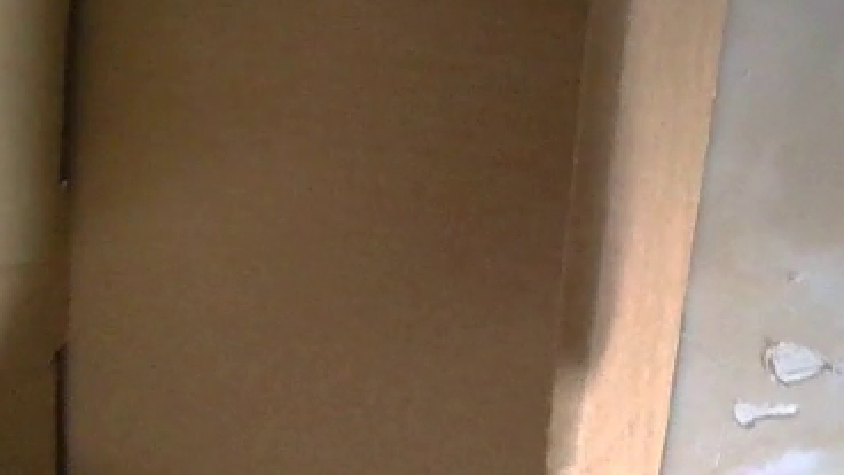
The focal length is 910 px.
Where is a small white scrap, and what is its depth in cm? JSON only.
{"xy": [792, 366], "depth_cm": 14.7}
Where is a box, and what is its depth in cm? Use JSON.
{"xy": [267, 67], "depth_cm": 18.1}
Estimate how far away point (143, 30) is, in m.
0.193
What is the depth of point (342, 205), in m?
0.178
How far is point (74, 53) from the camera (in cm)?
20.3
